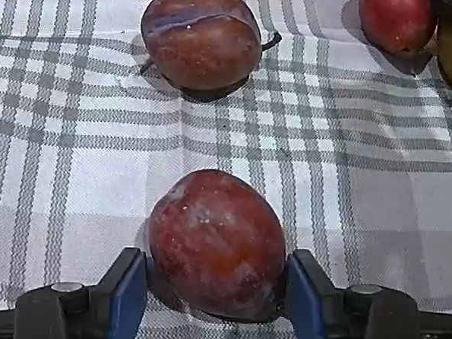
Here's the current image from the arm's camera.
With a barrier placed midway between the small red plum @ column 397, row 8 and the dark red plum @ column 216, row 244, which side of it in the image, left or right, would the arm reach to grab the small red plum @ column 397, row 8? Right.
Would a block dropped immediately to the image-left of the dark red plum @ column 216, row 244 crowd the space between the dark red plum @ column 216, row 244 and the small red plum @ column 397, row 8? No.
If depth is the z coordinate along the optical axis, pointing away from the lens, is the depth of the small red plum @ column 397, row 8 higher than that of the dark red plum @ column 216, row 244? Yes.
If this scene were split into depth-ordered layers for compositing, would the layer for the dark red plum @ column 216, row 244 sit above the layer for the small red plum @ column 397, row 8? Yes.
